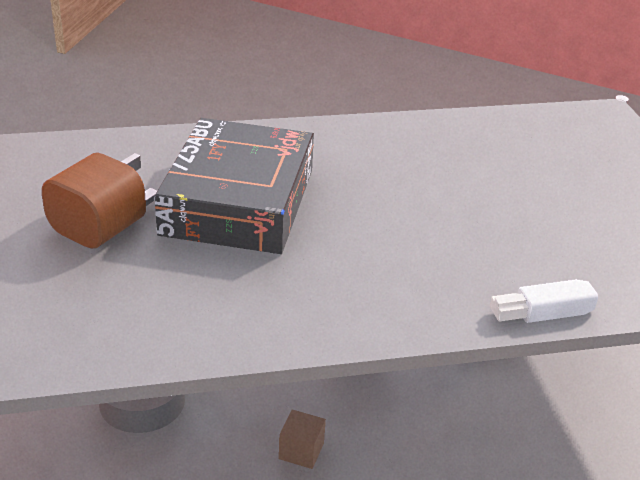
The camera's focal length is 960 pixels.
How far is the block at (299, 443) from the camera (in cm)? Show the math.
Actual span ≈ 3.0 cm
Opposite edges: (294, 463), (308, 414)
Span in the image = √((308 − 294)² + (463 − 414)²) = 51 px
Depth = focal length × actual span ÷ span in the image = 960 × 3.0 ÷ 51 = 56.5 cm
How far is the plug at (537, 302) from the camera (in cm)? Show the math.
Actual span ≈ 5.4 cm
Opposite edges: (491, 309), (597, 294)
Span in the image = √((597 − 491)² + (309 − 294)²) = 107 px
Depth = focal length × actual span ÷ span in the image = 960 × 5.4 ÷ 107 = 48.4 cm
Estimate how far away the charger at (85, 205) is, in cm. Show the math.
Actual span ≈ 5.4 cm
Opposite edges: (51, 225), (138, 175)
Span in the image = √((138 − 51)² + (225 − 175)²) = 100 px
Depth = focal length × actual span ÷ span in the image = 960 × 5.4 ÷ 100 = 51.8 cm
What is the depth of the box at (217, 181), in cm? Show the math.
Actual span ≈ 7.7 cm
Opposite edges: (167, 174), (303, 194)
Span in the image = √((303 − 167)² + (194 − 174)²) = 137 px
Depth = focal length × actual span ÷ span in the image = 960 × 7.7 ÷ 137 = 54.0 cm
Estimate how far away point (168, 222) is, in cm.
51.0
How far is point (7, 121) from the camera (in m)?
3.150
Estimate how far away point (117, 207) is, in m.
0.497
